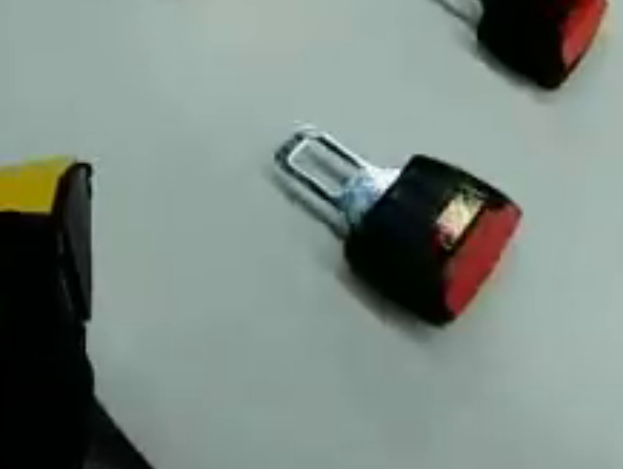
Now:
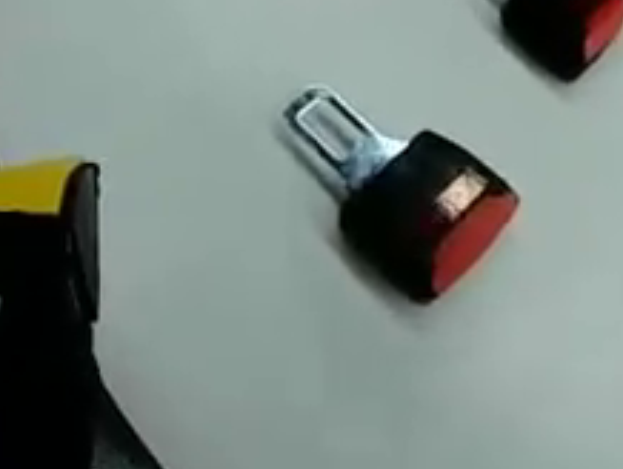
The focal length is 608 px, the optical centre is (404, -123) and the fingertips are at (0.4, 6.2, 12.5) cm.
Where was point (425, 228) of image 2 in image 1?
[431, 251]
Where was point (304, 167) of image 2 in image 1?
[301, 207]
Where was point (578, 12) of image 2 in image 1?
[552, 20]
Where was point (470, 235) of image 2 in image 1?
[476, 253]
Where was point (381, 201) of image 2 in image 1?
[383, 231]
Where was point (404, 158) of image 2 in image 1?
[399, 185]
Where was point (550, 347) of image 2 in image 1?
[568, 360]
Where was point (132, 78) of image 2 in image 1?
[114, 135]
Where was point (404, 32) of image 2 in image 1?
[381, 62]
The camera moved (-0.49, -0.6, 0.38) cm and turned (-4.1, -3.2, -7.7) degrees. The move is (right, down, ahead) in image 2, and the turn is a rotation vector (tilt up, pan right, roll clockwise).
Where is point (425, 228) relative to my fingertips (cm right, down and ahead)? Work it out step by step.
Same point in image 1: (431, 251)
Lens distortion: too large to triangulate
Depth ≈ 17.7 cm
Right of the camera ≈ 0.7 cm
Down from the camera ≈ 11.6 cm
Offset = (right, down, depth) - fingertips = (0.7, 11.6, 17.7) - (0.4, 6.2, 12.5) = (0.3, 5.4, 5.2) cm
Is that point where the fingertips would close? no
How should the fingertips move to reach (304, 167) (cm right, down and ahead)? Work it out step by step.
Same point in image 1: (301, 207)
Lens distortion: too large to triangulate
Depth ≈ 21.9 cm
Right of the camera ≈ -4.0 cm
Down from the camera ≈ 11.5 cm
Offset = (right, down, depth) - fingertips = (-4.0, 11.5, 21.9) - (0.4, 6.2, 12.5) = (-4.4, 5.3, 9.4) cm
Is that point where the fingertips would close? no
